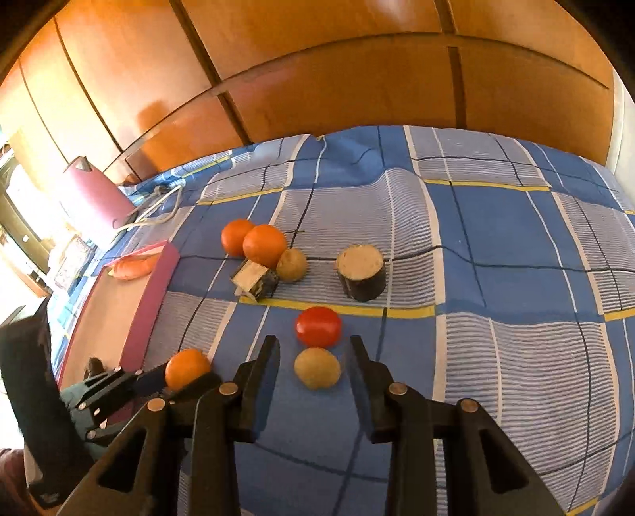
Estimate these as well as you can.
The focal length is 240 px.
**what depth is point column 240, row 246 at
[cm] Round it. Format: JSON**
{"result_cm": 23}

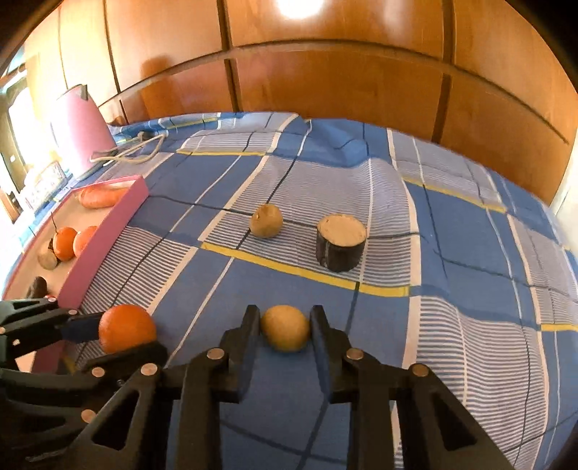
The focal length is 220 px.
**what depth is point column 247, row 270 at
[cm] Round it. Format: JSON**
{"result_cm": 16}

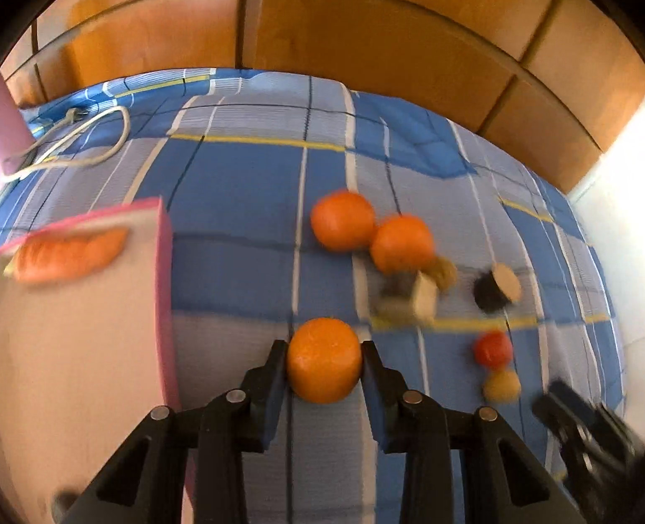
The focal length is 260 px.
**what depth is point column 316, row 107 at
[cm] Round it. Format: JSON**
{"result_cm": 23}

